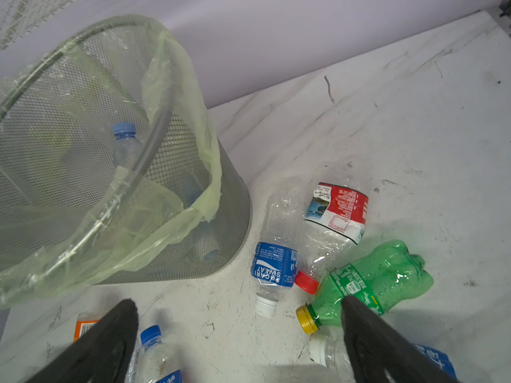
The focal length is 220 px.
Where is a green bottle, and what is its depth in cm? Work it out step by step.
Position in the image: (375, 278)
Opposite edges: (300, 321), (422, 258)
Apparent size = √((422 - 300)² + (321 - 258)²) = 137 px
Actual size ≈ 15.8 cm
Depth = focal length × actual size / apparent size = 220 × 15.8 / 137 = 25.4 cm
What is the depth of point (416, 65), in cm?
39.0
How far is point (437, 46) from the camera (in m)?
0.389
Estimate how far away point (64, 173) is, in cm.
30.8
